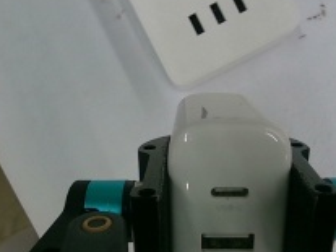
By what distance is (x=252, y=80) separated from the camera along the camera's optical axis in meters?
0.237

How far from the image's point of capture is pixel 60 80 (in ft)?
0.802

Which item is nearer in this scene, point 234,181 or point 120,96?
point 234,181

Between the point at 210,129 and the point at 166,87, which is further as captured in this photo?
the point at 166,87

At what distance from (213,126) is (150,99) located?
0.514 feet

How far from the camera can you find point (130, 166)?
0.794ft

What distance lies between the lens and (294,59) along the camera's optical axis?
0.235 metres

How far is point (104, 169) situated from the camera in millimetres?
243

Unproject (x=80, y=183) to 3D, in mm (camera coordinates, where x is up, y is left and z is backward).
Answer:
(-15, 22, -90)

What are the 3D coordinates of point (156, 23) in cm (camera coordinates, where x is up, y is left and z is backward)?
(6.0, 0.6, -21.1)

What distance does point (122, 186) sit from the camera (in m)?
0.089

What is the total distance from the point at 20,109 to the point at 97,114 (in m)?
0.054

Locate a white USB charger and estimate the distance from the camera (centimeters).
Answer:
(229,218), 9.0 centimeters

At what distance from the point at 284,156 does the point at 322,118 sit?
16.6cm

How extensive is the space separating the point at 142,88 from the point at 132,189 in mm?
159

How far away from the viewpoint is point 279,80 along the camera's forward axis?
23.6cm

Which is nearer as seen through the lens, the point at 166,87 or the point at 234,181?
the point at 234,181

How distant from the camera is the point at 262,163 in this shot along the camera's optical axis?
0.285 feet
